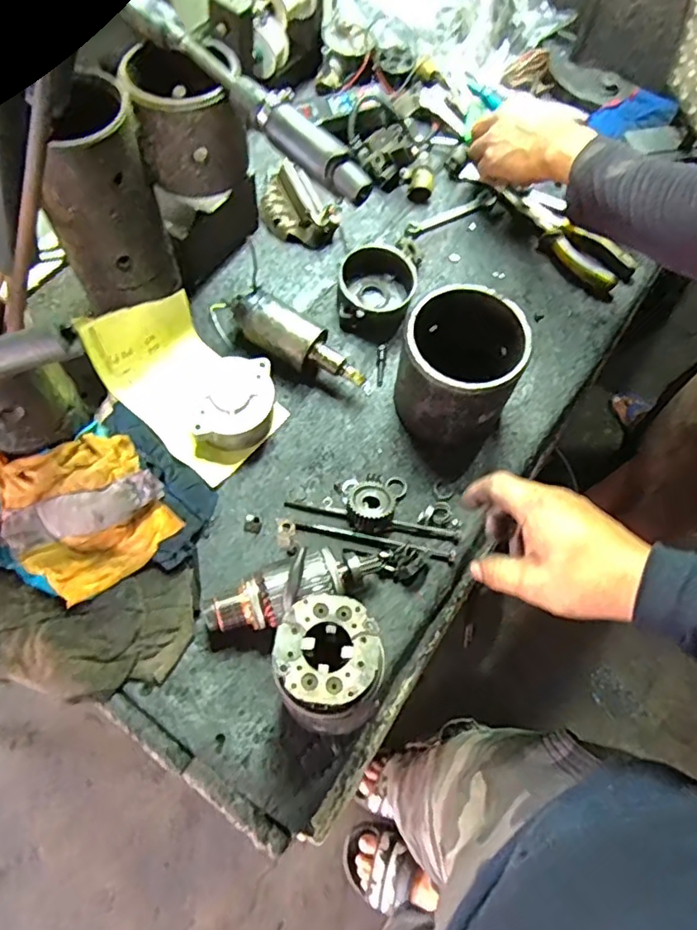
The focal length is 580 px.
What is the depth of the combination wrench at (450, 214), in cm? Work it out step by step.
Opposite edges: (403, 236), (494, 196)
Actual size parallel to the image plane ≈ 11.9 cm
Apparent size = √((494 - 403)² + (236 - 196)²) = 99 px
Distance from the camera = focal length × actual size / apparent size = 580 × 11.9 / 99 = 69.7 cm
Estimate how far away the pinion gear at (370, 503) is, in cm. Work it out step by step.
Opposite edges: (370, 480), (370, 532)
Actual size parallel to the image plane ≈ 4.8 cm
Apparent size = 532 - 480 = 52 px
Distance from the camera = focal length × actual size / apparent size = 580 × 4.8 / 52 = 53.5 cm
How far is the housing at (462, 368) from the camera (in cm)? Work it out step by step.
Opposite edges: (513, 302), (432, 467)
Actual size parallel to the image plane ≈ 17.8 cm
Apparent size = √((513 - 432)² + (467 - 302)²) = 184 px
Distance from the camera = focal length × actual size / apparent size = 580 × 17.8 / 184 = 56.1 cm
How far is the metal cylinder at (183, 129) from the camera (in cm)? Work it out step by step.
Opposite edges: (148, 41), (200, 199)
Actual size parallel to the image plane ≈ 13.2 cm
Apparent size = √((200 - 148)² + (199 - 41)²) = 166 px
Distance from the camera = focal length × actual size / apparent size = 580 × 13.2 / 166 = 46.1 cm
